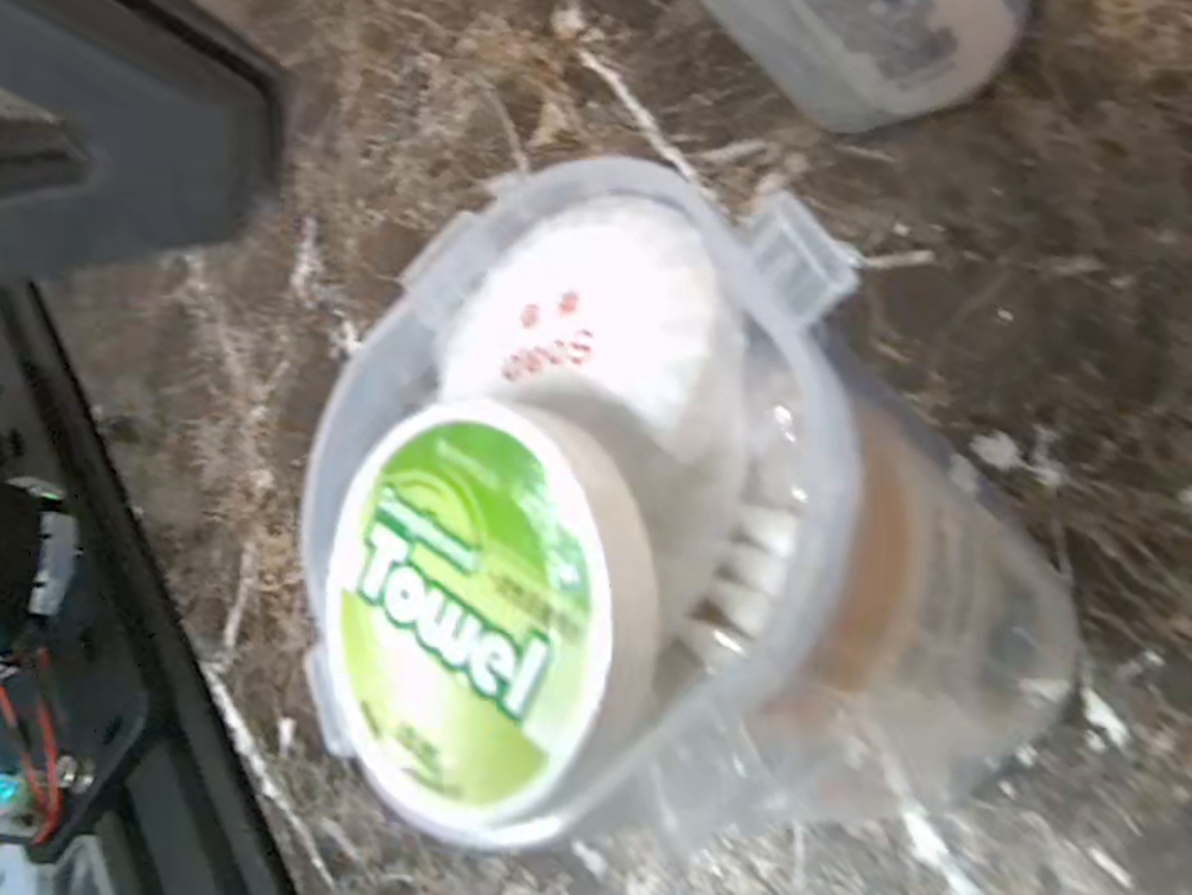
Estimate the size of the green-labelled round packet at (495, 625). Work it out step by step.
True size ≈ 4.4 cm
Opposite edges: (433, 407), (545, 800)
Apparent size = √((545 − 433)² + (800 − 407)²) = 409 px
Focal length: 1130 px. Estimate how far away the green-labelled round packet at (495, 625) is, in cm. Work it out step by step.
Distance from the camera = focal length × true size ÷ apparent size = 1130 × 4.4 ÷ 409 = 12.2 cm
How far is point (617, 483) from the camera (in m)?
0.128
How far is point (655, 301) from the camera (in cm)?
13.9
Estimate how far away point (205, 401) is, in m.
0.421
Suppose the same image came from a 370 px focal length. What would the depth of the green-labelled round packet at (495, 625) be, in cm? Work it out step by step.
Distance from the camera = focal length × true size ÷ apparent size = 370 × 4.4 ÷ 409 = 4.0 cm
